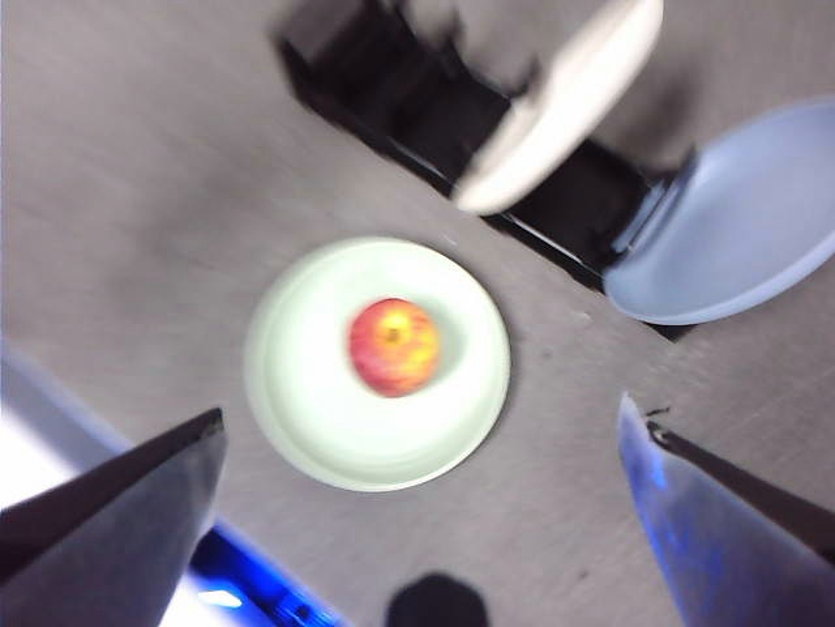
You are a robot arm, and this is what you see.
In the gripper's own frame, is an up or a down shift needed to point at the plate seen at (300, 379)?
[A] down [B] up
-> [A] down
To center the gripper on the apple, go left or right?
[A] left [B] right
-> [A] left
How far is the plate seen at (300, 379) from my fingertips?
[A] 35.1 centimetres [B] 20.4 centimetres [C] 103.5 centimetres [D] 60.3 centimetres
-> [A] 35.1 centimetres
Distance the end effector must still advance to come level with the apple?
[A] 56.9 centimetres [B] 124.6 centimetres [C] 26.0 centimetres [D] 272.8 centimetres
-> [C] 26.0 centimetres
